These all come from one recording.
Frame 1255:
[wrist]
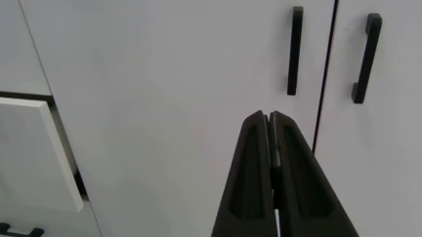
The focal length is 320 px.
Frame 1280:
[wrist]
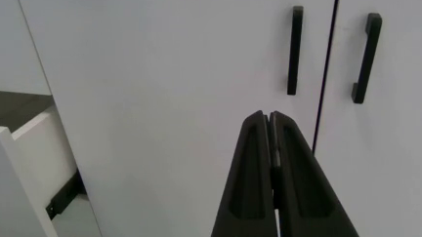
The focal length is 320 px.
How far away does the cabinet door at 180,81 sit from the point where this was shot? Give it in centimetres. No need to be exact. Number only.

46

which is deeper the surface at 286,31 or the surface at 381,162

surface at 381,162

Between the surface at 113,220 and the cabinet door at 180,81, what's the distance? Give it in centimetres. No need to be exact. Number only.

35

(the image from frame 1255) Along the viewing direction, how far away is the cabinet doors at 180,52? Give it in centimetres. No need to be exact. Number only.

44

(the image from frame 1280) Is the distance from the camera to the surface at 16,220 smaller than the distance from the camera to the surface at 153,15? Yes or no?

no

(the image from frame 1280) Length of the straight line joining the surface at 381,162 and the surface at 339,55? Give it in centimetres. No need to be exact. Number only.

19

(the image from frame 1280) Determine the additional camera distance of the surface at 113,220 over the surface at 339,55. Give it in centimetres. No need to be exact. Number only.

25

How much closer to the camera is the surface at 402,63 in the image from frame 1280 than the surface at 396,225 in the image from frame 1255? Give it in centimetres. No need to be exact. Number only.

14

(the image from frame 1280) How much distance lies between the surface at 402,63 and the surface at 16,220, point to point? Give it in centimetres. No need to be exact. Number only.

61

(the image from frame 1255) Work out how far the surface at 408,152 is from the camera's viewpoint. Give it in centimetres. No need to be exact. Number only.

45

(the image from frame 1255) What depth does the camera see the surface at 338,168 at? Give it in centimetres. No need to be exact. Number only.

48

